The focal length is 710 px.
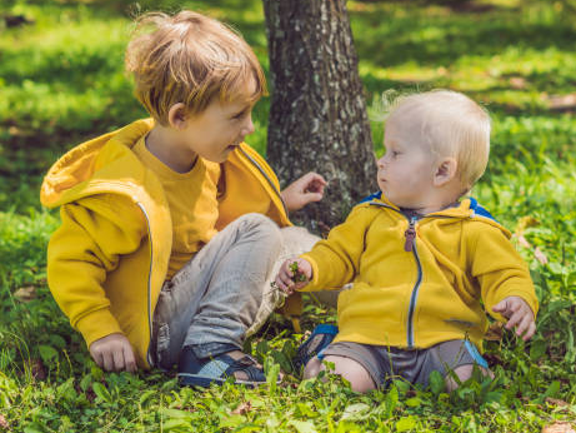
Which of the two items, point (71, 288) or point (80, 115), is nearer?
point (71, 288)

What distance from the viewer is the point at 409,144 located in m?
2.56

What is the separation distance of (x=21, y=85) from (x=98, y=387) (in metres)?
5.51

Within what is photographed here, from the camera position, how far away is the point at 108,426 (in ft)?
7.77

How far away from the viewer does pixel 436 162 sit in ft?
8.34

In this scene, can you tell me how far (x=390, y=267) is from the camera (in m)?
2.62

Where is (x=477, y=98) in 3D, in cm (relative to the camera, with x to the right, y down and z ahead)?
(187, -116, 692)

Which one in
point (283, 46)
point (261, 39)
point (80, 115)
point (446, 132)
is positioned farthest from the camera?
point (261, 39)

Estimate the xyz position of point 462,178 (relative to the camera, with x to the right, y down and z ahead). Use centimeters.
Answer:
(65, -14, 260)

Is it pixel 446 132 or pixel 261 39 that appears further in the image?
pixel 261 39

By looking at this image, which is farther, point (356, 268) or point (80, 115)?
point (80, 115)

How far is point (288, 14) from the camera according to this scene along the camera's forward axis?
3576 millimetres

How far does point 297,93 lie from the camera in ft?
12.0

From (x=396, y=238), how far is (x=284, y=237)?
0.64 metres

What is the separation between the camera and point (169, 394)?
2.57 meters

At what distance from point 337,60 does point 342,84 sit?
0.12m

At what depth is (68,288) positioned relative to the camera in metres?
2.63

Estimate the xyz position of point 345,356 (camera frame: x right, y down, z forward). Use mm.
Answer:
(203, 492, 2509)

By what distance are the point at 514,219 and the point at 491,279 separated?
140 centimetres

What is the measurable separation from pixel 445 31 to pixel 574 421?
8847 mm

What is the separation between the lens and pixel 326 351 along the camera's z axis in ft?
8.37

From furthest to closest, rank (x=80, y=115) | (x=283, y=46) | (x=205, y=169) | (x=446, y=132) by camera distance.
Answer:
(x=80, y=115)
(x=283, y=46)
(x=205, y=169)
(x=446, y=132)

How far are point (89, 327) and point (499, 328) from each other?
1633 mm
